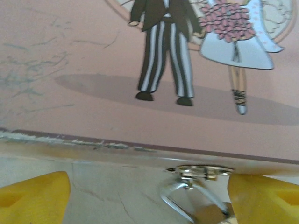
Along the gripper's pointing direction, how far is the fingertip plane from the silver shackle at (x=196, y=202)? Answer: 2.6 centimetres
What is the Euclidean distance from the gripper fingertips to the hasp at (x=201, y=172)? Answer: 2.7 centimetres
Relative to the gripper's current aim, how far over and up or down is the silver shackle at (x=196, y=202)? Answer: 3.7 centimetres to the right / 4.9 centimetres down
